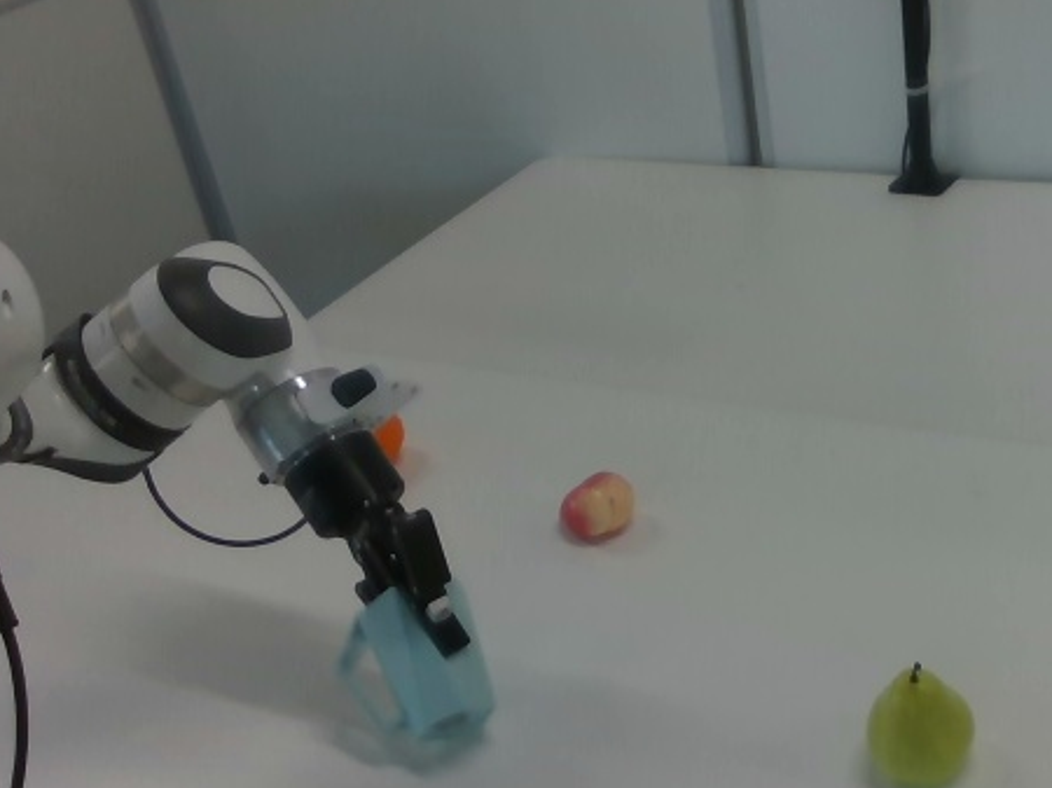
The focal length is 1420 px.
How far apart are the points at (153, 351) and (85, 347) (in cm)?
5.4
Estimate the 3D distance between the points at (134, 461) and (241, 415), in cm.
8.3
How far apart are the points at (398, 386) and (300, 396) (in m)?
0.07
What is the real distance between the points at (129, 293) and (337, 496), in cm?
19.7
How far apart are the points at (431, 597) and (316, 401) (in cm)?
16.6
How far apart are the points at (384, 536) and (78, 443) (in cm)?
21.4
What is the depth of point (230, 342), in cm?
97.0
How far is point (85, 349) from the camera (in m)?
0.97
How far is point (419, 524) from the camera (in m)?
1.01
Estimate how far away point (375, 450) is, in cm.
105.6
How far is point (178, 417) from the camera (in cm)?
99.1
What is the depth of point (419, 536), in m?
1.01
